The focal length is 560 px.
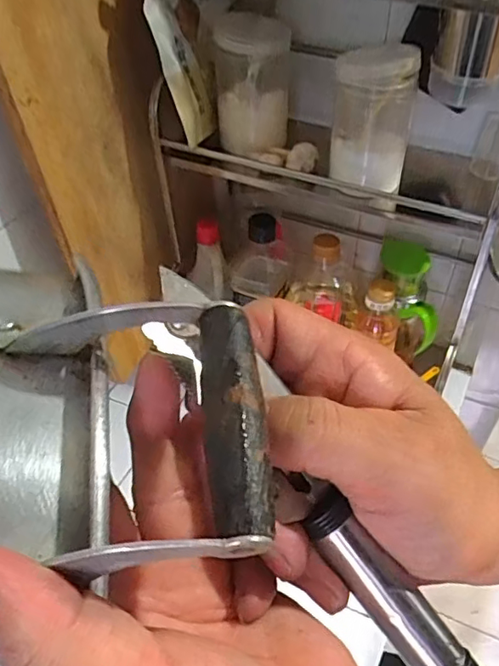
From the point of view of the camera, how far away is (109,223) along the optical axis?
27.36 inches

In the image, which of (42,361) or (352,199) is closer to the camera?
(42,361)

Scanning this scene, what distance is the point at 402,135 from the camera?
0.650m

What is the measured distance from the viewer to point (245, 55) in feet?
2.085

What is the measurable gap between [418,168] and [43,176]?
43.5 cm

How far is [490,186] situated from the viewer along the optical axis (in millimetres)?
697

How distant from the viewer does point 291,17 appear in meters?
0.707

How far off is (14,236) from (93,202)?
91 mm

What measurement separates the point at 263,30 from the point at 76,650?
2.222 ft

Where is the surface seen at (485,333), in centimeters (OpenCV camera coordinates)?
(37.2, 0.1, 86.5)

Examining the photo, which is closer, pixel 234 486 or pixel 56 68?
pixel 234 486

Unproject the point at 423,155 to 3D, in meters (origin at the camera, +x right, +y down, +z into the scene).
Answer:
(0.219, -0.220, 0.718)

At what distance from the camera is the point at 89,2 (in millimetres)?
603

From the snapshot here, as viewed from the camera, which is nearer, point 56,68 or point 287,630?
point 287,630

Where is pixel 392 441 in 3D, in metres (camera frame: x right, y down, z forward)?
(0.042, 0.032, 0.159)

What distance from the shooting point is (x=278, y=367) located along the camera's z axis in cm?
18.6

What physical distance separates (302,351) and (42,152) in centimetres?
48.2

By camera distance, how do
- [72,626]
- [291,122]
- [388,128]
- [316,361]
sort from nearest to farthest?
[72,626]
[316,361]
[388,128]
[291,122]

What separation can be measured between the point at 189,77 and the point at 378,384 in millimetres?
577

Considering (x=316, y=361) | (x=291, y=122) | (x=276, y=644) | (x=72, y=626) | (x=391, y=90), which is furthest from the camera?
(x=291, y=122)

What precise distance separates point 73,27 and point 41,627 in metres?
0.600

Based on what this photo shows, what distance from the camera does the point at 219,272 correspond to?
80.6cm

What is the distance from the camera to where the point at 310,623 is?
0.167 m
